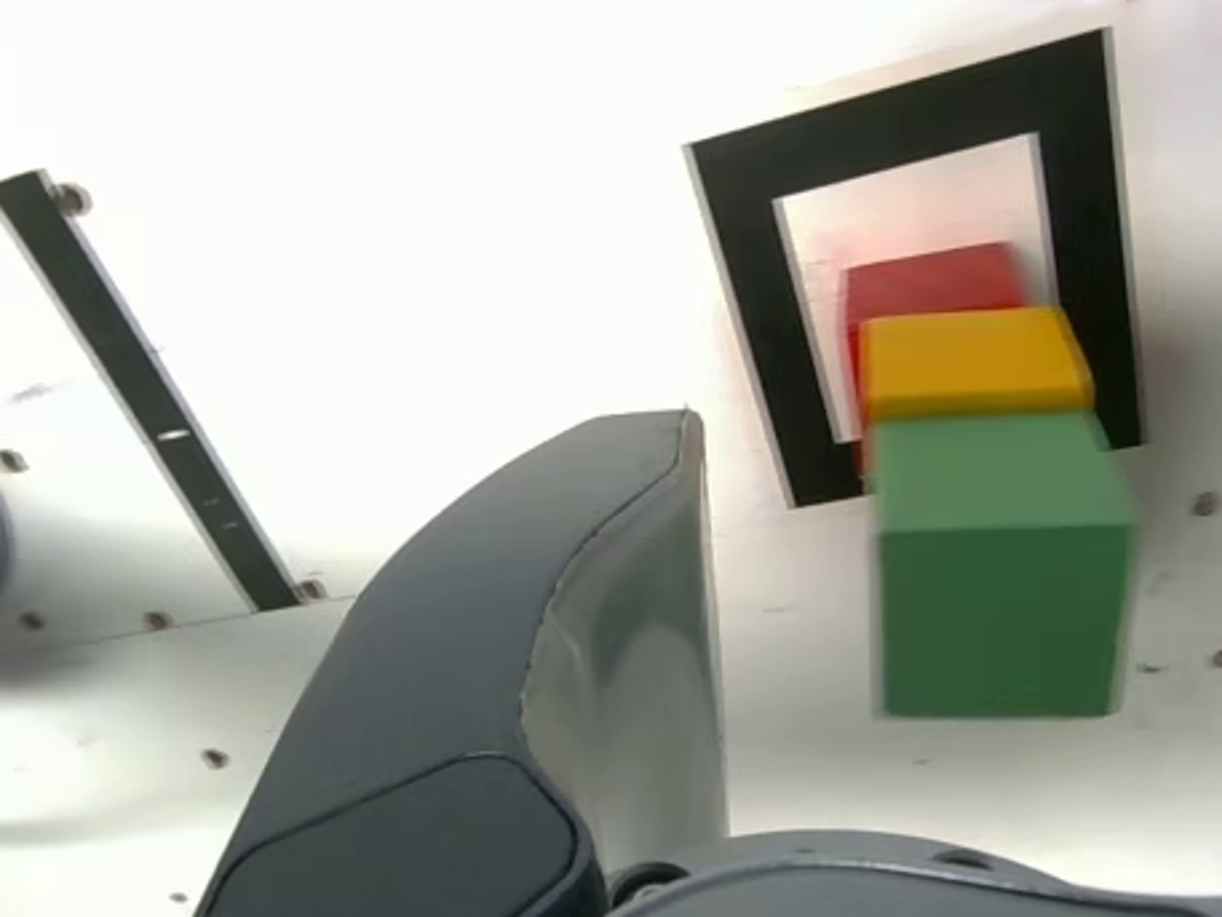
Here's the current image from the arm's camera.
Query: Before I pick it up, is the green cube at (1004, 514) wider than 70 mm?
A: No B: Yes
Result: A: No
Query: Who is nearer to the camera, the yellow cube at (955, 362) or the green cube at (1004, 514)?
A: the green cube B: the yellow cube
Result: A: the green cube
